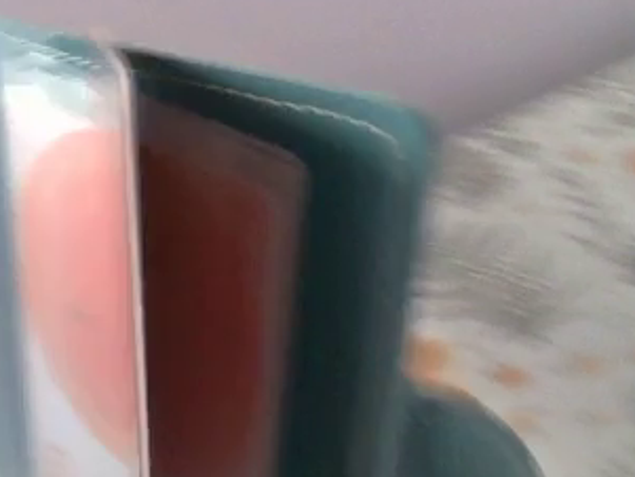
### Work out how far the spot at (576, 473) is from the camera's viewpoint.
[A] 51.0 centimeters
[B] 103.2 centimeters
[A] 51.0 centimeters

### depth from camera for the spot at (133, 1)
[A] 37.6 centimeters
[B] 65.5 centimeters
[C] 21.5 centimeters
[B] 65.5 centimeters

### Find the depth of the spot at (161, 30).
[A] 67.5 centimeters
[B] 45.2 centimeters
[A] 67.5 centimeters

